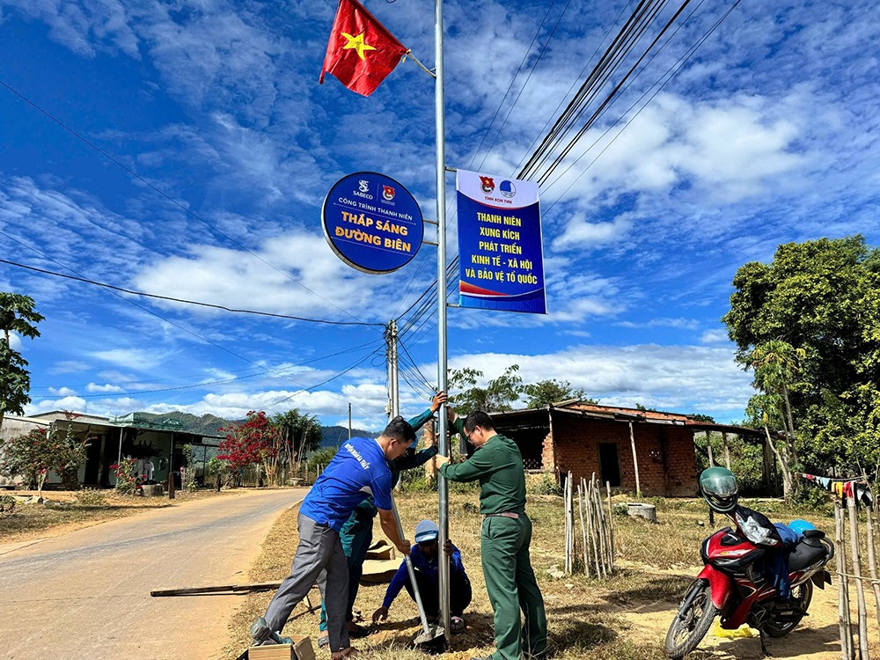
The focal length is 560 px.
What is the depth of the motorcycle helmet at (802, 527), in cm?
480.5
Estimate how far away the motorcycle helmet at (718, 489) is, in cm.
418.4
